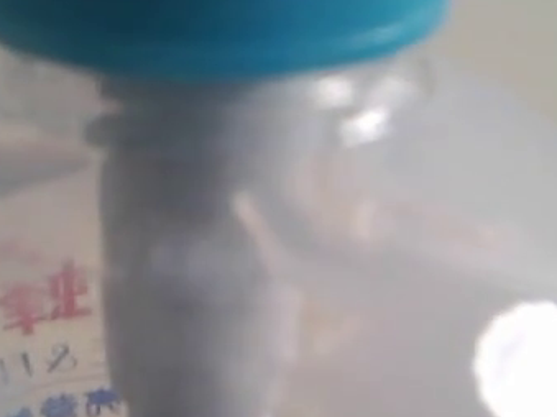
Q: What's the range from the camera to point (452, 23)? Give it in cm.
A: Maybe 51.0 cm.
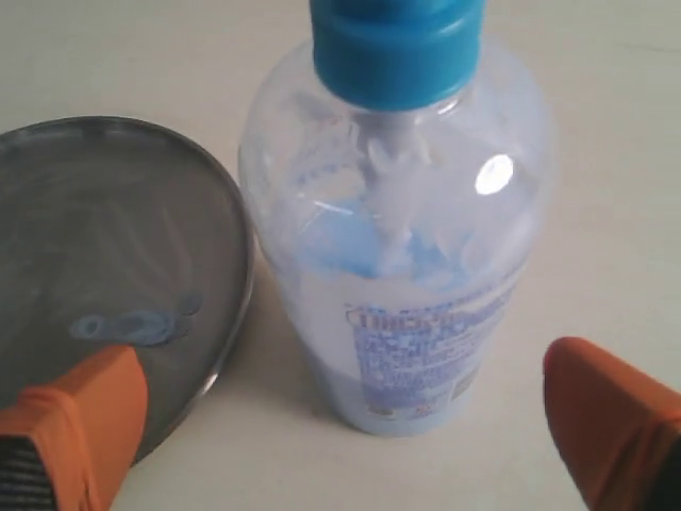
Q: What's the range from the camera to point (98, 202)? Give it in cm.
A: Maybe 35.9 cm.
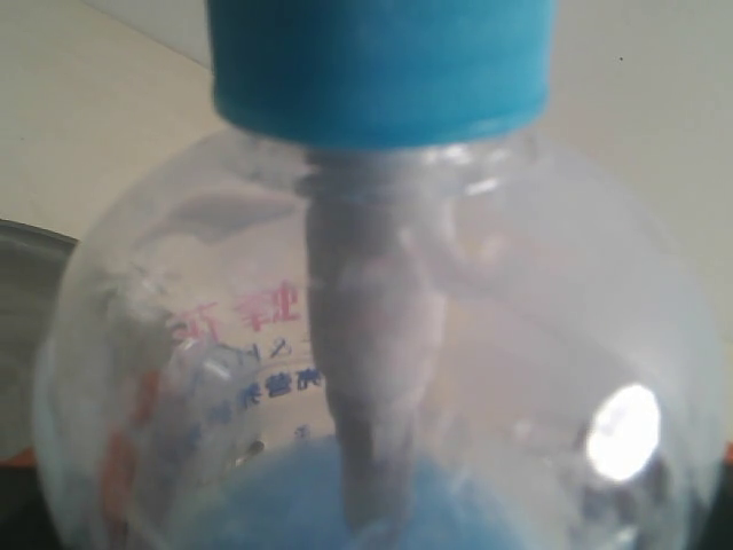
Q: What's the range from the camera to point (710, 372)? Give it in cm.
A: Maybe 44.6 cm.
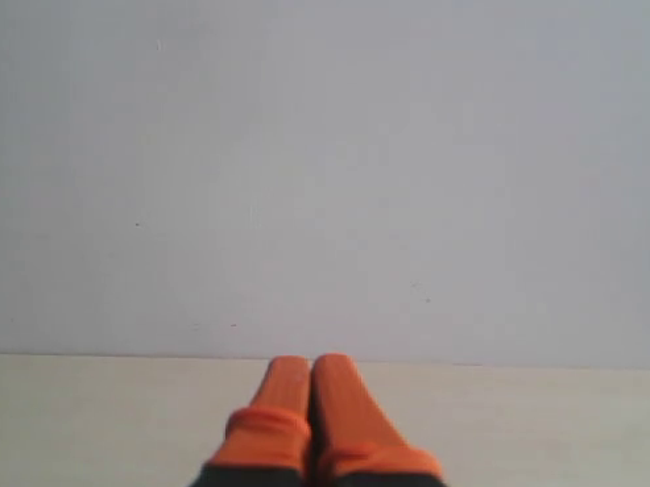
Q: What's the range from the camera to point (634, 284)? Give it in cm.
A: Maybe 67.0 cm.
